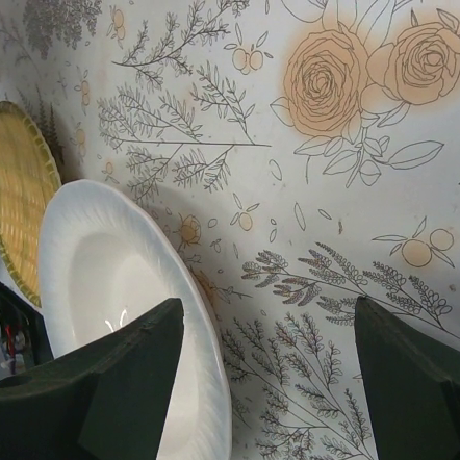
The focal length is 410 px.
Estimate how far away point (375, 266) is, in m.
0.168
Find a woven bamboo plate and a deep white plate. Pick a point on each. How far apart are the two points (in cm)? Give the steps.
Woven bamboo plate: pixel (20, 176), depth ≈ 36.9 cm
Deep white plate: pixel (108, 264), depth ≈ 27.8 cm
Gap in the image plane ≈ 14.1 cm
Depth gap = 36.9 − 27.8 = 9.1 cm
Straight-line distance = √(gap in the image plane² + depth gap²) = √(14.1² + 9.1²) = 16.8 cm
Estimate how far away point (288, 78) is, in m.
0.175
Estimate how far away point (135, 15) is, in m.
0.231
